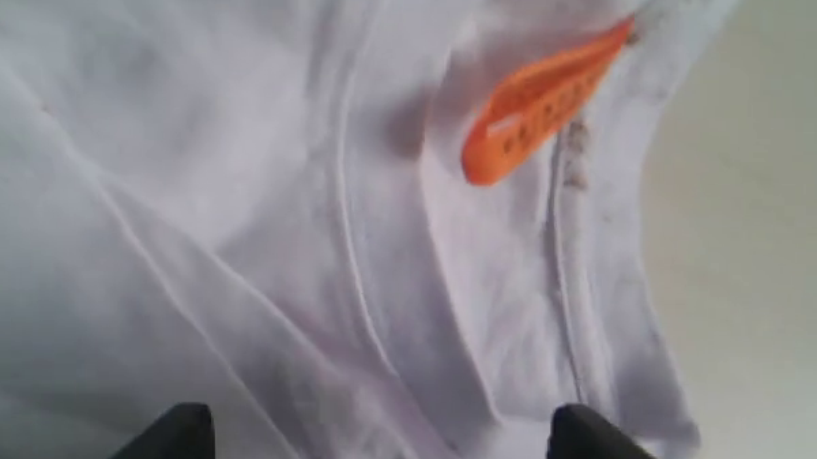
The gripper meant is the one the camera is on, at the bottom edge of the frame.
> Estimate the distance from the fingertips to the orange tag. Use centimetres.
Looks like 7 centimeters.
